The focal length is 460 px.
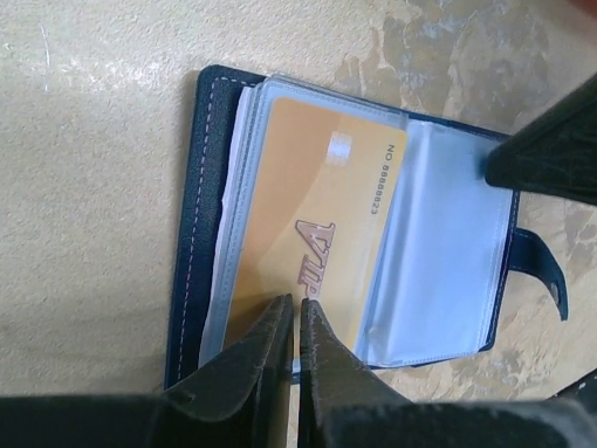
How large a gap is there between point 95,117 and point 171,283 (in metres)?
0.051

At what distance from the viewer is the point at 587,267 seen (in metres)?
0.266

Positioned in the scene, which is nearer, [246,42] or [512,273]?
[246,42]

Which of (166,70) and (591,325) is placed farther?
(591,325)

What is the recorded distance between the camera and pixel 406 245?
0.170 m

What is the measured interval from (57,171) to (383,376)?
0.477 ft

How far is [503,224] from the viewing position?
195 millimetres

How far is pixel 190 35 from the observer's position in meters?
0.128

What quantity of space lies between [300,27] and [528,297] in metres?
0.185

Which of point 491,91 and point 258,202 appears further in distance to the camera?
point 491,91

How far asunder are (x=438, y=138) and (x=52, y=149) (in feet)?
0.408

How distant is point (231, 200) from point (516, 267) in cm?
15.4

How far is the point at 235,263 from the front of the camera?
139 millimetres

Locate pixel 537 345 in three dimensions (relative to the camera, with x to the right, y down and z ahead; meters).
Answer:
(0.137, 0.070, 0.253)

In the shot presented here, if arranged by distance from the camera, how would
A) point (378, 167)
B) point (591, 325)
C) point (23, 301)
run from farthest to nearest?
point (591, 325) > point (378, 167) > point (23, 301)

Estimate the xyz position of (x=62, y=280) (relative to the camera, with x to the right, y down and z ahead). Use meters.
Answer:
(-0.063, 0.015, 0.123)

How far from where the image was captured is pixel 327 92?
0.149m

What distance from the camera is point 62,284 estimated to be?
12.4 centimetres

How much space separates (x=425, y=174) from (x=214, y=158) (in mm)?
79

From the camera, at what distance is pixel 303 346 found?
10.4 cm

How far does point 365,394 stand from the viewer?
75 millimetres

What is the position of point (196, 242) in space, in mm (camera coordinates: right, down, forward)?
(-30, 6, 135)

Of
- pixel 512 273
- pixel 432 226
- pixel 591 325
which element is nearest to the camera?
pixel 432 226
